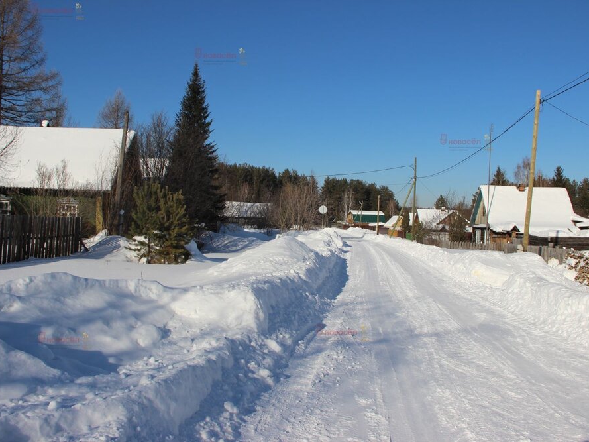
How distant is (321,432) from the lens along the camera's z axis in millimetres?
4033

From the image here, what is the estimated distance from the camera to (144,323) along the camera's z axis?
6.04 m

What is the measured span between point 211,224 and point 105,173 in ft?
23.8

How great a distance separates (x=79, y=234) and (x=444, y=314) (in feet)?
49.0

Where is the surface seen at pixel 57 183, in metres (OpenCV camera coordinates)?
(-12.62, -2.01, 22.68)

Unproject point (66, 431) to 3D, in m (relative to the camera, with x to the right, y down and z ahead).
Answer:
(-1.67, 1.54, 3.11)

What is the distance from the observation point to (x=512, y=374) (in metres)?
5.83

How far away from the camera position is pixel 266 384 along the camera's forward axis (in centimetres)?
514

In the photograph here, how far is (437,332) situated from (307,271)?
5.30 meters

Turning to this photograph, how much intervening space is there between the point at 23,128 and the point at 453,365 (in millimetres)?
31592

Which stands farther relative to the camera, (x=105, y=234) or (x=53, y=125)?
(x=53, y=125)

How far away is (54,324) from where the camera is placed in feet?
16.9

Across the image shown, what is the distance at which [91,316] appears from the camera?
563 centimetres

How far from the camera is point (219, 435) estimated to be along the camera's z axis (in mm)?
3795

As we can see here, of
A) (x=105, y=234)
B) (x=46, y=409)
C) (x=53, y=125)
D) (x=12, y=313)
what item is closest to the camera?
(x=46, y=409)

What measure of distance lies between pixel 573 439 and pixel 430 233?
4405 centimetres

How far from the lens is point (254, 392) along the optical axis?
485 cm

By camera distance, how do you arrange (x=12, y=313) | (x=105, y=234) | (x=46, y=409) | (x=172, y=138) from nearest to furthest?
(x=46, y=409) < (x=12, y=313) < (x=105, y=234) < (x=172, y=138)

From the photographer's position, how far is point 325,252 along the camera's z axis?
2135cm

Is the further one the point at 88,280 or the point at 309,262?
the point at 309,262

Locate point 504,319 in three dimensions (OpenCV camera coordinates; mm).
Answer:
(4628, 2176, 9433)

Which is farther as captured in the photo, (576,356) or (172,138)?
(172,138)

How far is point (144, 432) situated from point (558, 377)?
5.35 metres
